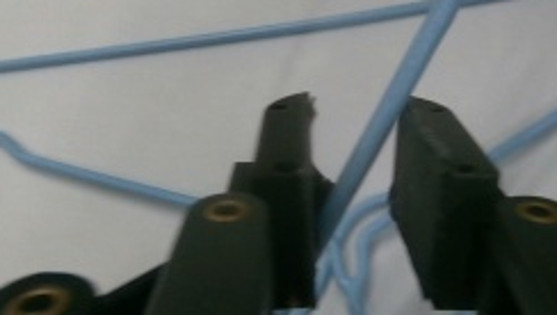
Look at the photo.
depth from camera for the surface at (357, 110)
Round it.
0.19 meters
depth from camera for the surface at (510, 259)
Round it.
0.07 meters
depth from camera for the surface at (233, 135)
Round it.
0.20 meters
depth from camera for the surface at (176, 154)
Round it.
0.20 meters
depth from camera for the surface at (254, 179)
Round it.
0.09 meters
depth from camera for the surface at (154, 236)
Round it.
0.19 meters
